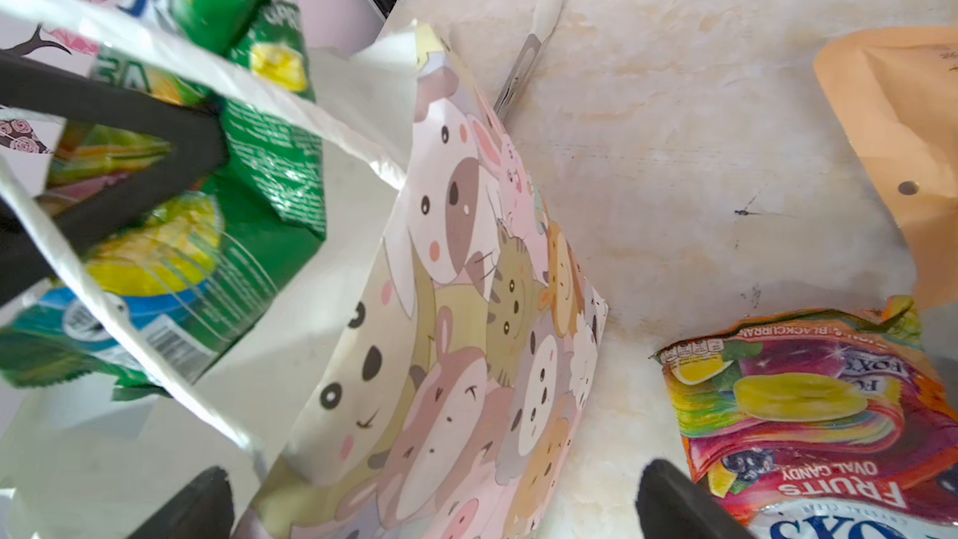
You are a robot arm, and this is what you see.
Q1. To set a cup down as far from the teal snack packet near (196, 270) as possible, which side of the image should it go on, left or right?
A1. Right

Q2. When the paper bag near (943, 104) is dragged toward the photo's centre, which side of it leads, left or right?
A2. Left

